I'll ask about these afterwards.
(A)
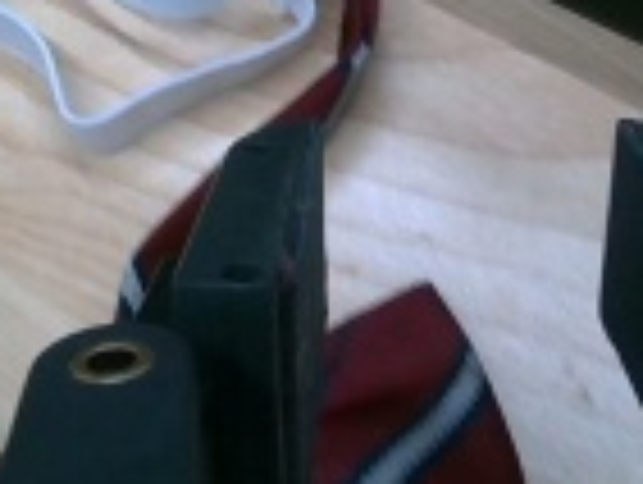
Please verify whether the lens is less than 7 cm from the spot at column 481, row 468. No
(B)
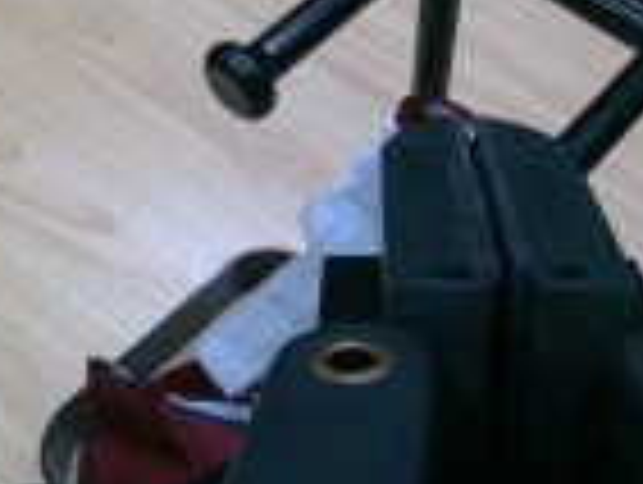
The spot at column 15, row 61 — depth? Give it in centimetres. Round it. 39 cm
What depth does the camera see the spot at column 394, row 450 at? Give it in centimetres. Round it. 6 cm
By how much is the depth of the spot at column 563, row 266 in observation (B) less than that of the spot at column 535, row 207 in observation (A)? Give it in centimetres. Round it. 8 cm
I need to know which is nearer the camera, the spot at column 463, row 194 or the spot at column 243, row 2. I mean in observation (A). The spot at column 463, row 194
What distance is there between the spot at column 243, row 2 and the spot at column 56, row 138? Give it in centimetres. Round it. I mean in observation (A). 4 cm
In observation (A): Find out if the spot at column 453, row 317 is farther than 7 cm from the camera Yes
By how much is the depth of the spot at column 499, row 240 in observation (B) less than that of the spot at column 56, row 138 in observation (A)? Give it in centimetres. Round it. 9 cm
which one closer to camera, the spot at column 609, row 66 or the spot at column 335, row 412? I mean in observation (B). The spot at column 335, row 412
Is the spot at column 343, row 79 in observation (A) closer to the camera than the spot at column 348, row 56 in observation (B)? Yes
